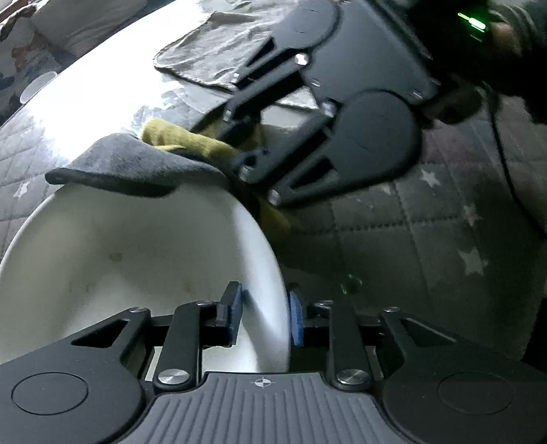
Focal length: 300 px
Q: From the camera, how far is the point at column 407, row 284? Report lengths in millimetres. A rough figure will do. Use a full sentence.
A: The depth at the point at column 407, row 284 is 182 mm.
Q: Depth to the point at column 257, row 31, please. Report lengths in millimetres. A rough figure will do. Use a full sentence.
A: The camera is separated from the point at column 257, row 31 by 357 mm.
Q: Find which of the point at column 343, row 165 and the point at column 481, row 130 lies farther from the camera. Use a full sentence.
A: Between the point at column 343, row 165 and the point at column 481, row 130, the more distant from the lens is the point at column 481, row 130.
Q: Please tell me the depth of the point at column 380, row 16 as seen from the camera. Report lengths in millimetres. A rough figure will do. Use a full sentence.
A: In camera coordinates, the point at column 380, row 16 has a depth of 112 mm.
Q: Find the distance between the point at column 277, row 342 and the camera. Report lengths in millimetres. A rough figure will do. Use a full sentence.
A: From the viewpoint of this photo, the point at column 277, row 342 is 115 mm away.
